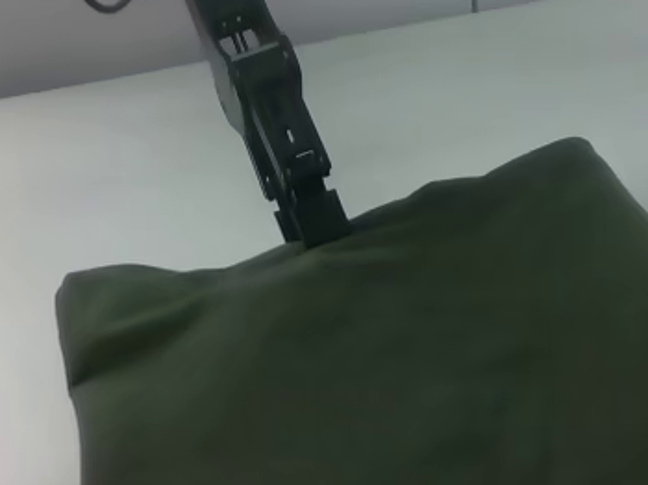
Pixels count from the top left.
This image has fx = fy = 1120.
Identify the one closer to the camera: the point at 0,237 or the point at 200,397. The point at 200,397
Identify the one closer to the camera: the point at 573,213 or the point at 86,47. The point at 573,213
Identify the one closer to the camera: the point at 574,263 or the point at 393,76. The point at 574,263
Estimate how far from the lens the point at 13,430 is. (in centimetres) 41.3 cm
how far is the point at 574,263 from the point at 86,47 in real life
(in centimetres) 44.3 cm
